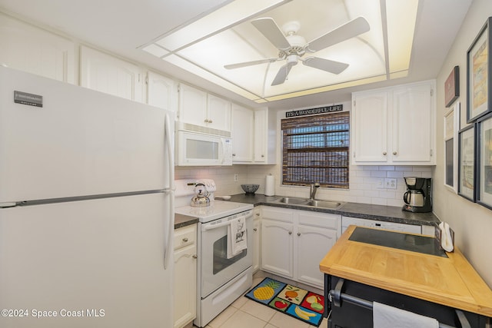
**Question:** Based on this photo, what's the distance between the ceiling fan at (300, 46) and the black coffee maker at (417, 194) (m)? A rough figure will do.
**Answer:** About 1.96 m.

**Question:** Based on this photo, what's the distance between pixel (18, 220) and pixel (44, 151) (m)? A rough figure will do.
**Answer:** About 0.37 m.

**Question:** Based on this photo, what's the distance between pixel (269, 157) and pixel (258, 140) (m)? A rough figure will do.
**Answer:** About 0.29 m.

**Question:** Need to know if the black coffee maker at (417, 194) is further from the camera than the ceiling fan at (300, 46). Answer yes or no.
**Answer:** Yes.

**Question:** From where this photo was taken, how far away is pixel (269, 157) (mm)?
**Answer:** About 3945 mm.

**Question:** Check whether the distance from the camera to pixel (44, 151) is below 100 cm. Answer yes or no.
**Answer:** No.

